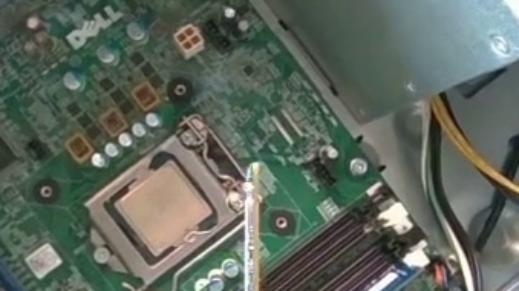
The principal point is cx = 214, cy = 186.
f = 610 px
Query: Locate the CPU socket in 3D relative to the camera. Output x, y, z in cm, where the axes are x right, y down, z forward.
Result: (-2.4, 1.1, 26.7)
